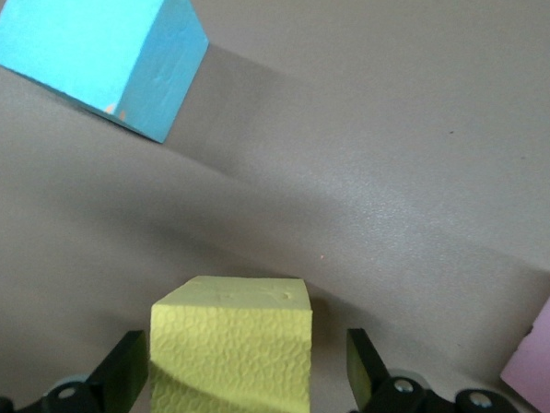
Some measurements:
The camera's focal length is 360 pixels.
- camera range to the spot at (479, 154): 18.1 centimetres
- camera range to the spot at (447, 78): 18.3 centimetres
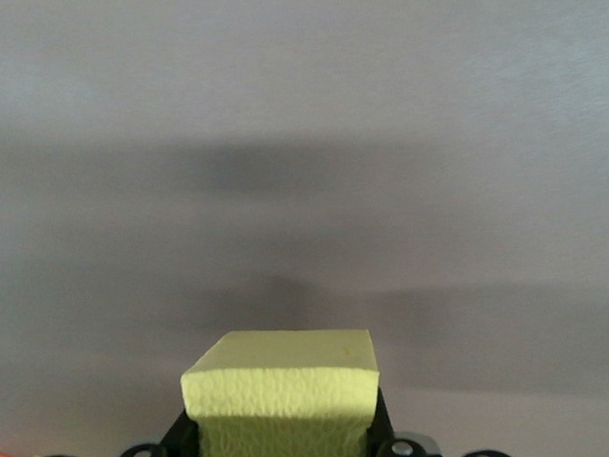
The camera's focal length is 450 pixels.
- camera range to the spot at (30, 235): 32.3 centimetres
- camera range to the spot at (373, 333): 26.6 centimetres
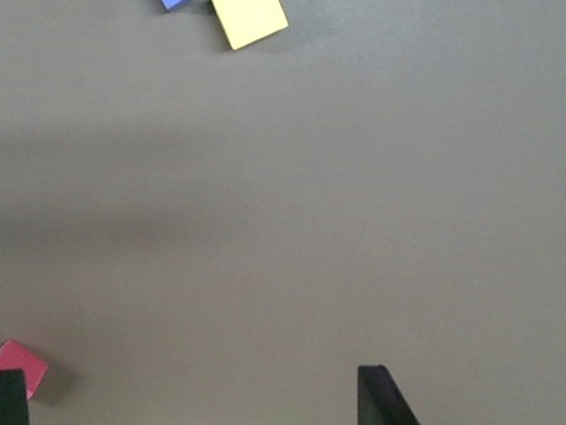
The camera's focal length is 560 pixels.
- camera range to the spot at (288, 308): 69.3 centimetres
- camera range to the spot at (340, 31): 60.8 centimetres
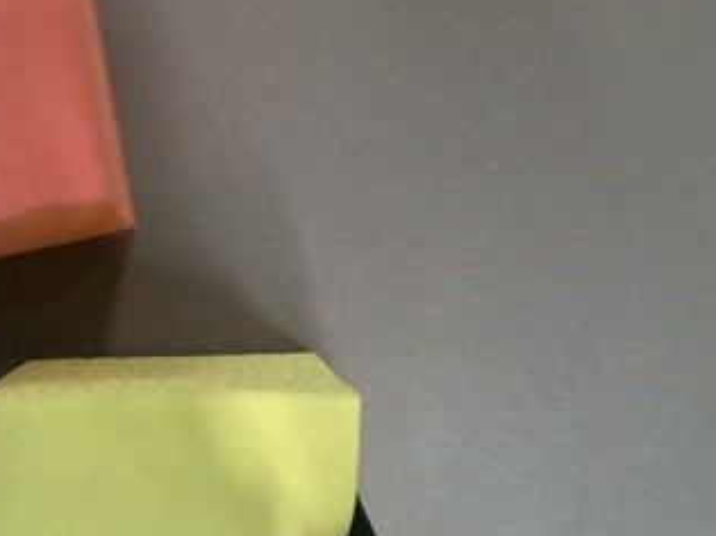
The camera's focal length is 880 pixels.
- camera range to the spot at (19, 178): 12.8 centimetres
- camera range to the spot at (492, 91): 20.4 centimetres
